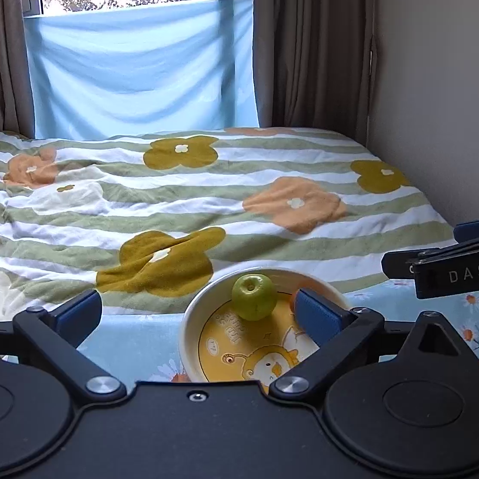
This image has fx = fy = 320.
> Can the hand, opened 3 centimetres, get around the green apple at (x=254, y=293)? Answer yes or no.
no
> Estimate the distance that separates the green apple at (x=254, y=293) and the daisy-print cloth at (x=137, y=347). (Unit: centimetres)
14.7 centimetres
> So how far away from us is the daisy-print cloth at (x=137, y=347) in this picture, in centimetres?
34.5 centimetres
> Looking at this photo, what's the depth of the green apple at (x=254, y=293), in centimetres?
33.8 centimetres
